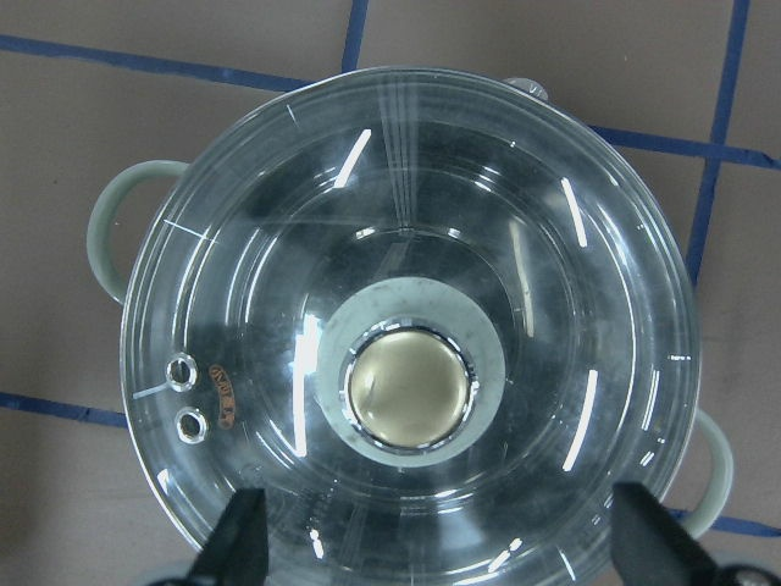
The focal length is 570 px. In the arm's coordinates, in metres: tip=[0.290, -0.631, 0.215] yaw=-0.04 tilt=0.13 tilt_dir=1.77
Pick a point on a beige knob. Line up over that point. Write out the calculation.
Beige knob: at (409, 388)
Where the gripper would land: (431, 470)
Error right in the picture: about -0.006 m
Error up in the picture: about 0.029 m
Picture right, in the arm's axes = (cos(yaw), sin(yaw)) = (cos(-0.04), sin(-0.04)) = (0.999, -0.040)
Picture up, in the arm's axes = (-sin(yaw), cos(yaw)) = (0.040, 0.999)
Move = error right * picture right + error up * picture up = -0.006 * (0.999, -0.040) + 0.029 * (0.040, 0.999) = (-0.005, 0.029) m
Target = tip + move = (0.290, -0.631) + (-0.005, 0.029) = (0.285, -0.602) m
Distance to move = sqrt((-0.005)^2 + 0.029^2) = 0.029 m
Lined up before moving (within 0.02 m)? 0.029 >= 0.02, so no
